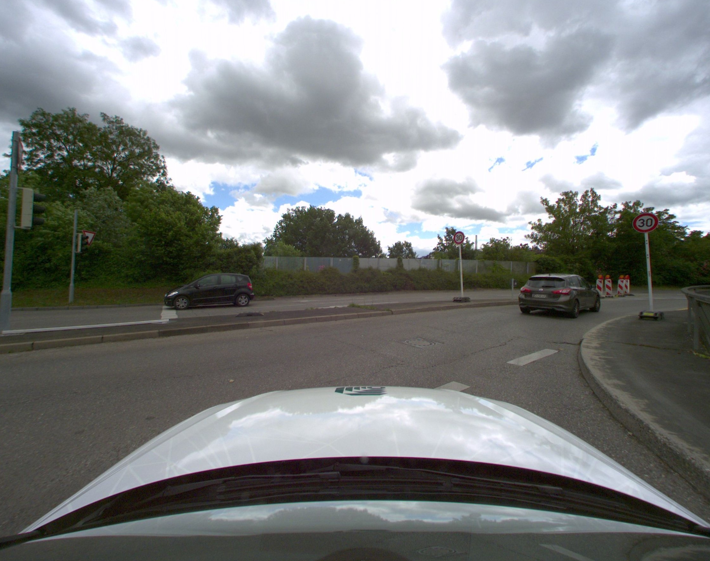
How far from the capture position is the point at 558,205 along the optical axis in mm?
33436

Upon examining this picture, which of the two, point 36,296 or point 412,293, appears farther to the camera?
point 412,293

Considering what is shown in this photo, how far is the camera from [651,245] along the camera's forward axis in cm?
3255

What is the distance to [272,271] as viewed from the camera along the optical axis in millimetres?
19752

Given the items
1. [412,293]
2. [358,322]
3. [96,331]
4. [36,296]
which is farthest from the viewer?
[412,293]

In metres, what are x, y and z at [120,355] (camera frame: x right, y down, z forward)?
(-4.26, 1.34, 5.67)

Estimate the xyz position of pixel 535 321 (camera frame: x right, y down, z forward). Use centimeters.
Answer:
(557, 125, 960)

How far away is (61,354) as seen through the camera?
577 centimetres

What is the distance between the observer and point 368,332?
25.6ft

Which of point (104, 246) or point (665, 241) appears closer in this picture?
point (104, 246)

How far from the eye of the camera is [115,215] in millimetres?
18743

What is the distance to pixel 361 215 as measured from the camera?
53508mm

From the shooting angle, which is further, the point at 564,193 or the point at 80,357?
the point at 564,193

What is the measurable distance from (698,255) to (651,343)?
1640 inches

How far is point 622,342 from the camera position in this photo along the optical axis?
6068mm

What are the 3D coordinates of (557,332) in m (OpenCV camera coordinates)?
(5.23, 1.31, 8.00)

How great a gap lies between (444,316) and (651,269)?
123 ft

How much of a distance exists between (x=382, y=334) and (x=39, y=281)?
61.1 feet

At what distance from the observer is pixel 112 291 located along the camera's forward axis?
16008 mm

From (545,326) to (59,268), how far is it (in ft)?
73.8

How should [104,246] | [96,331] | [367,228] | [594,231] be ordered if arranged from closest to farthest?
1. [96,331]
2. [104,246]
3. [594,231]
4. [367,228]

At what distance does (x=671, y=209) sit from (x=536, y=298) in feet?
133

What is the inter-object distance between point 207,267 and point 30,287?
25.6 feet
